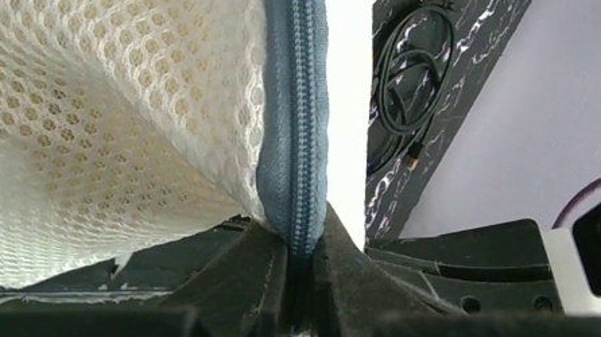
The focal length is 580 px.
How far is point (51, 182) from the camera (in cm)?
15.3
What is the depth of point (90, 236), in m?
0.16
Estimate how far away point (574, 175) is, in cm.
74.5
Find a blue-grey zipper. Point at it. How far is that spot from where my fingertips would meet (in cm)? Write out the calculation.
Where the fingertips would meet: pixel (299, 211), depth ≈ 14.9 cm
Blue-grey zipper: pixel (295, 15), depth ≈ 10.7 cm
Ahead = object depth - fingertip depth = 10.7 - 14.9 = -4.2 cm
Right of the fingertips ≈ 0.0 cm
Down from the fingertips ≈ -4.1 cm
Total distance = √(ahead² + right² + down²) = √((-4.2)² + 0.0² + (-4.1)²) = 5.9 cm
